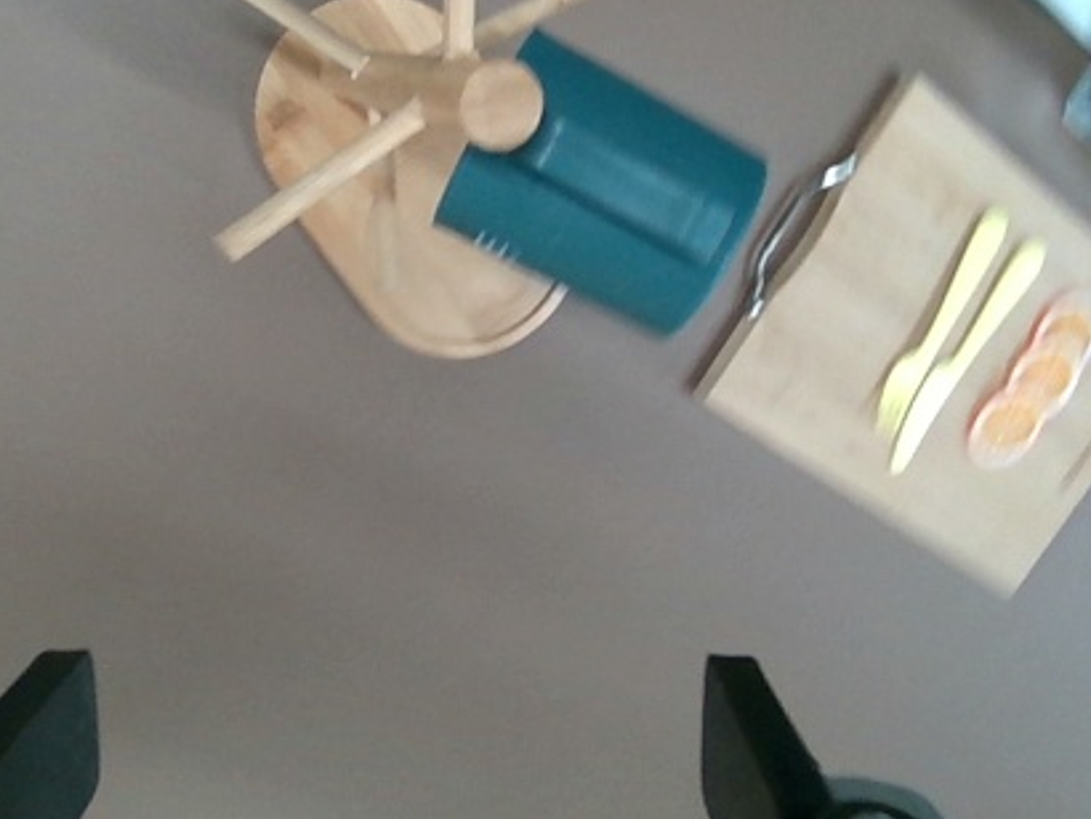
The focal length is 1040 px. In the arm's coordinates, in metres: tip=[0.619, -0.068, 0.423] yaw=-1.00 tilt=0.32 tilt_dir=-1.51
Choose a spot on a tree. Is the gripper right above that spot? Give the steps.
Tree: at (392, 73)
Spot straight below the gripper: (229, 265)
Gap right in the image ~ 0.052 m
Gap up in the image ~ 0.100 m
Image right, in the arm's axes = (cos(yaw), sin(yaw)) = (cos(-1.00), sin(-1.00)) = (0.540, -0.841)
Image up, in the arm's axes = (-sin(yaw), cos(yaw)) = (0.841, 0.540)
Move = gap right * image right + gap up * image up = 0.052 * (0.540, -0.841) + 0.100 * (0.841, 0.540) = (0.112, 0.010) m
Target = tip + move = (0.619, -0.068) + (0.112, 0.010) = (0.731, -0.058) m
Length of the move = sqrt(0.112**2 + 0.010**2) = 0.112 m
Lined up (within 0.02 m)? 0.112 >= 0.02, so no
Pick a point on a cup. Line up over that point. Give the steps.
Cup: at (602, 184)
Spot straight below the gripper: (229, 265)
Gap right in the image ~ 0.101 m
Gap up in the image ~ 0.065 m
Image right, in the arm's axes = (cos(yaw), sin(yaw)) = (cos(-1.00), sin(-1.00)) = (0.540, -0.841)
Image up, in the arm's axes = (-sin(yaw), cos(yaw)) = (0.841, 0.540)
Move = gap right * image right + gap up * image up = 0.101 * (0.540, -0.841) + 0.065 * (0.841, 0.540) = (0.109, -0.050) m
Target = tip + move = (0.619, -0.068) + (0.109, -0.050) = (0.728, -0.118) m
Length of the move = sqrt(0.109**2 + (-0.050)**2) = 0.120 m
Already lined up (within 0.02 m)? 0.120 >= 0.02, so no
